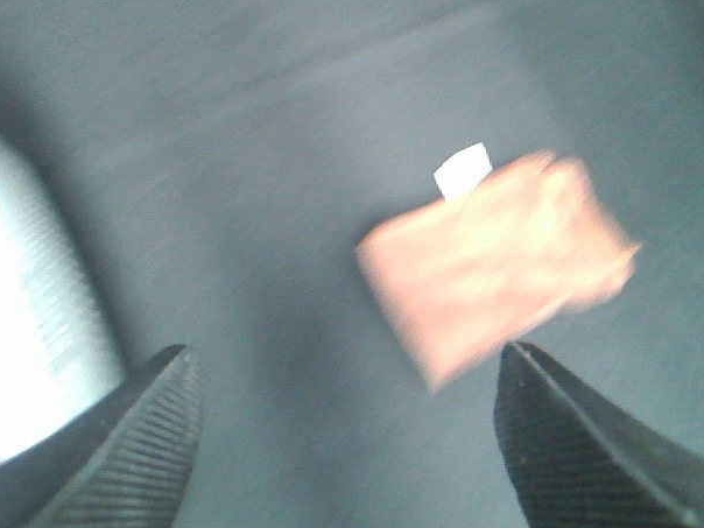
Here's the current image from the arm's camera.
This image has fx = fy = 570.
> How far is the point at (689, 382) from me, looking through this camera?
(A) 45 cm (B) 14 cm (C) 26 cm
A
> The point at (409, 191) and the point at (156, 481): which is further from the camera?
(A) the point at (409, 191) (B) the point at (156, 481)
A
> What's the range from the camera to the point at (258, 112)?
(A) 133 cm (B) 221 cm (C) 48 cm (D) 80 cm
C
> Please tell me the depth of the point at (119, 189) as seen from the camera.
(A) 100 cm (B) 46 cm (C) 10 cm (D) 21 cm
B
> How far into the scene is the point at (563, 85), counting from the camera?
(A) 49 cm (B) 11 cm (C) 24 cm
A
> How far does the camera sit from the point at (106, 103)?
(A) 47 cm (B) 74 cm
A
